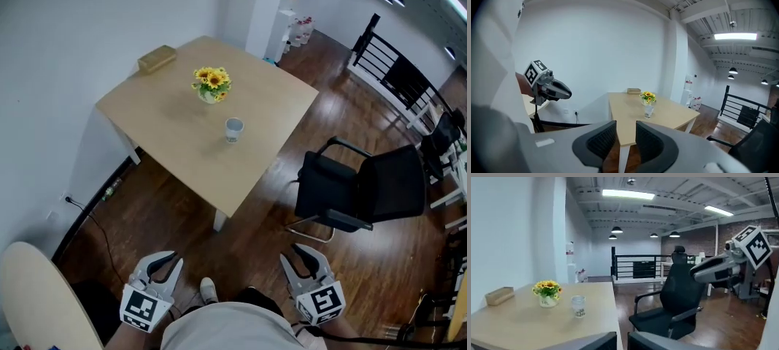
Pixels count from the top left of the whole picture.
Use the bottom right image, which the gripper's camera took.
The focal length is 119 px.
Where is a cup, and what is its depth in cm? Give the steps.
Location: (579, 306)
Edge pixels: (578, 295), (578, 317)
Apparent size = 317 - 295 = 22 px
Physical size ≈ 11.3 cm
Depth = focal length * physical size / apparent size = 119 * 11.3 / 22 = 61.1 cm
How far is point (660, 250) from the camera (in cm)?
565.3
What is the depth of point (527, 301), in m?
0.765
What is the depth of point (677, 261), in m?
2.774
